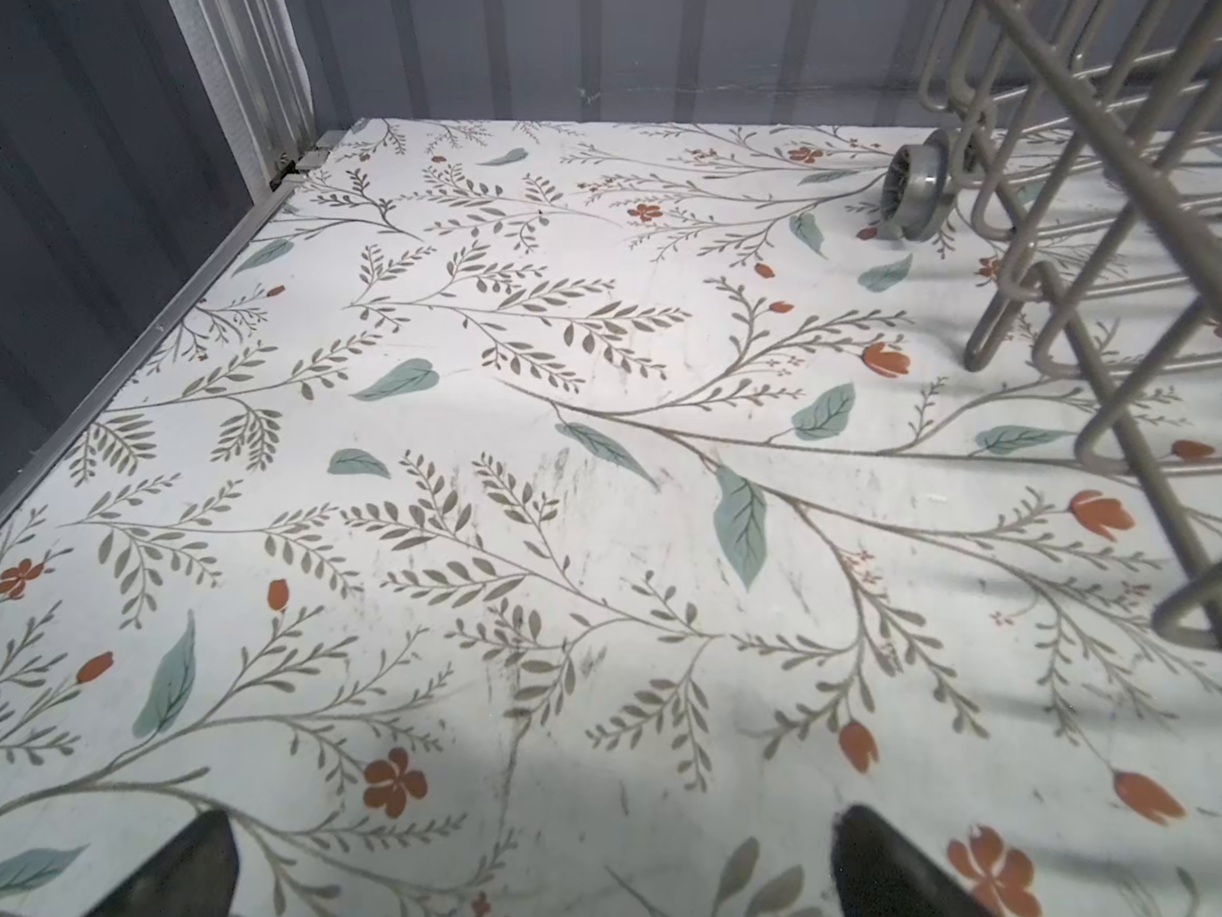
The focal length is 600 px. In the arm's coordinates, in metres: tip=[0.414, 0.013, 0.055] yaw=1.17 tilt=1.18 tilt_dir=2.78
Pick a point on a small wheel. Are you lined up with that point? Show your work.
Small wheel: at (917, 202)
Where the gripper would land if lowered straight down: (547, 899)
Gap right in the picture: about 0.145 m
Gap up in the picture: about 0.201 m
Picture right, in the arm's axes = (cos(yaw), sin(yaw)) = (cos(1.17), sin(1.17)) = (0.390, 0.921)
Picture up, in the arm's axes = (-sin(yaw), cos(yaw)) = (-0.921, 0.390)
Move = gap right * picture right + gap up * picture up = 0.145 * (0.390, 0.921) + 0.201 * (-0.921, 0.390) = (-0.129, 0.212) m
New position = tip + move = (0.414, 0.013) + (-0.129, 0.212) = (0.285, 0.225) m
Length of the move = sqrt((-0.129)^2 + 0.212^2) = 0.248 m
Lined up (within 0.02 m)? 0.248 >= 0.02, so no
